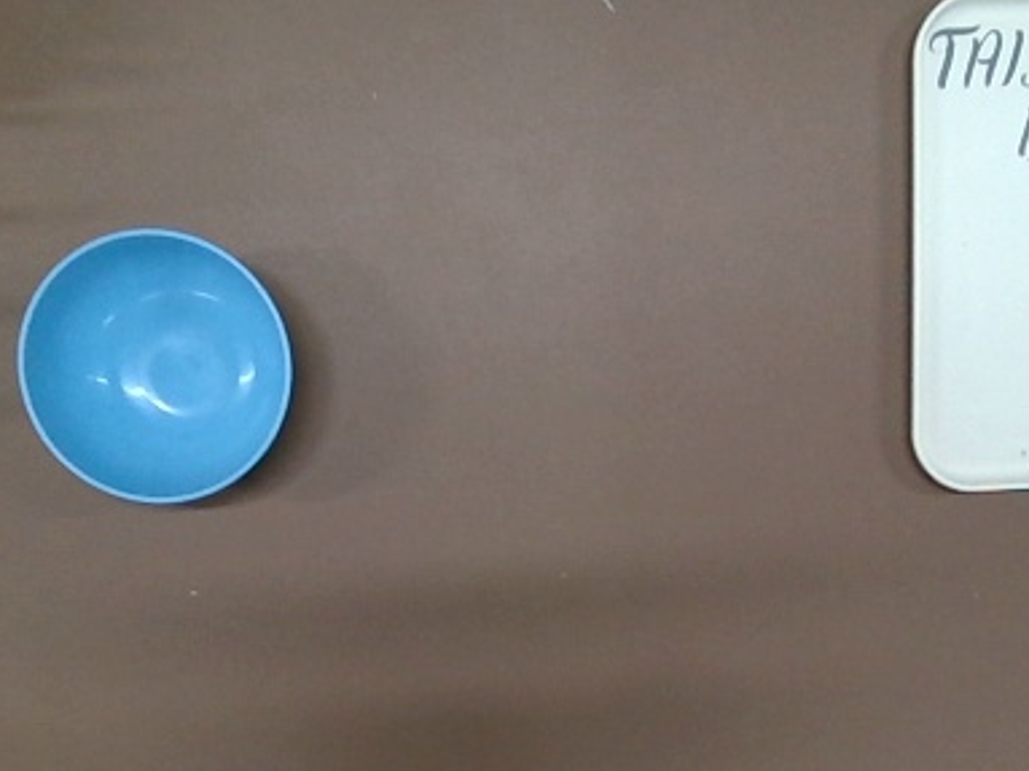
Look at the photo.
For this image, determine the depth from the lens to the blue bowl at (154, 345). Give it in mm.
547 millimetres.
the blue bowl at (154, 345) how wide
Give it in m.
0.133 metres.
